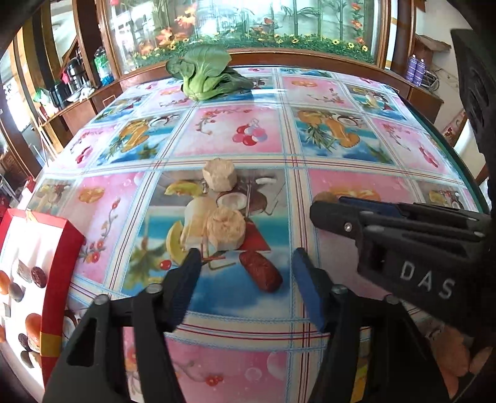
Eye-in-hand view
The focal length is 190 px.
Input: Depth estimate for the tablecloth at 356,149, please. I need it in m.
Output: 0.189 metres.
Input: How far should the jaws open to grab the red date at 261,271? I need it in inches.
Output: 0.6 inches.
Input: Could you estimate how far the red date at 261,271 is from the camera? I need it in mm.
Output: 114 millimetres.
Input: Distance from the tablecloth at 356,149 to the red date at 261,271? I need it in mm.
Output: 176 millimetres.
